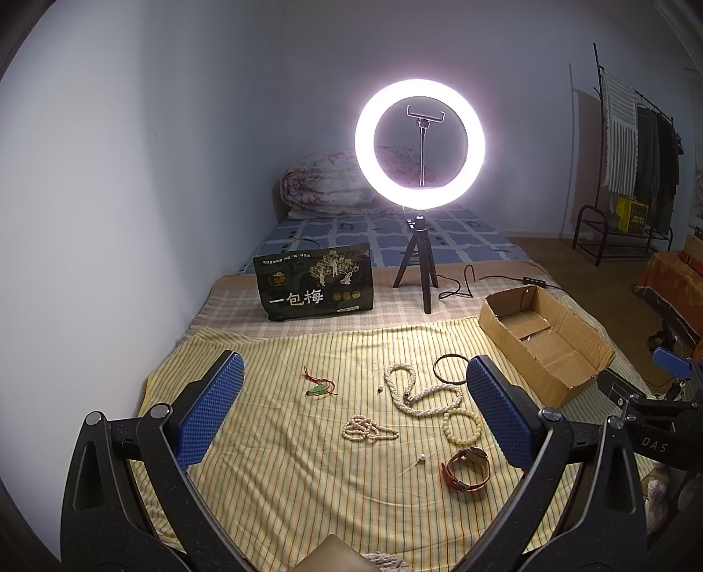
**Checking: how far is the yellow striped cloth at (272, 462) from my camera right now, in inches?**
Around 11.1 in

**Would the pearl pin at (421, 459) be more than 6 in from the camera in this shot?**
Yes

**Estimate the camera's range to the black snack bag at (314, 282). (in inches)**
Around 21.5 in

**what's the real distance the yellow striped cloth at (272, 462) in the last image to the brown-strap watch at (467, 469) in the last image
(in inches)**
Around 9.9 in

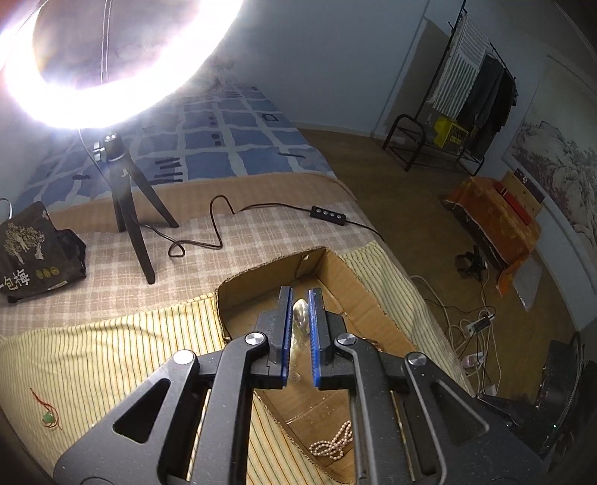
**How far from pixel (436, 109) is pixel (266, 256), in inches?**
Around 71.4 in

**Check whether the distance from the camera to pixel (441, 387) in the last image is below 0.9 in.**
No

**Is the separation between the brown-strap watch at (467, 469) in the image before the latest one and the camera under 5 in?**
No

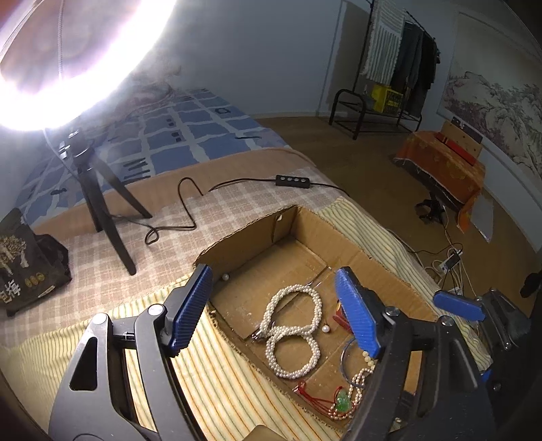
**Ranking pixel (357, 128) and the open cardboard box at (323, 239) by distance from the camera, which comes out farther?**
Pixel (357, 128)

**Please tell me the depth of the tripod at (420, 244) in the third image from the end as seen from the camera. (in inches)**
Around 21.8 in

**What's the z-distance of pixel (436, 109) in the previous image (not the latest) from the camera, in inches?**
Around 53.4 in

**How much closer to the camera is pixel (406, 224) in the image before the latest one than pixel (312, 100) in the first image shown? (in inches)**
9.9 in

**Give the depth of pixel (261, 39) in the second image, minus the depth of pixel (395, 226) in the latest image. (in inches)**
5.4 in

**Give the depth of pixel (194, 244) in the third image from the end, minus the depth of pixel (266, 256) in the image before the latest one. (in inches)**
9.5 in

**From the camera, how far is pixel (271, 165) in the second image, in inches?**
Around 22.0 in

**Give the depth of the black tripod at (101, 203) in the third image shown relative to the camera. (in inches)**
Around 7.8 in

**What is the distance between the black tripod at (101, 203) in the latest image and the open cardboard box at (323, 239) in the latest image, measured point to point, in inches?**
Around 11.7 in

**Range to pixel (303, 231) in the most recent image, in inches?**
Around 11.5 in

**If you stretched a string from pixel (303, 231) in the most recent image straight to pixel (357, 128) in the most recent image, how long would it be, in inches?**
Around 61.9 in

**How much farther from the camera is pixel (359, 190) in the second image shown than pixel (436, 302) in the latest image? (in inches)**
42.8 in

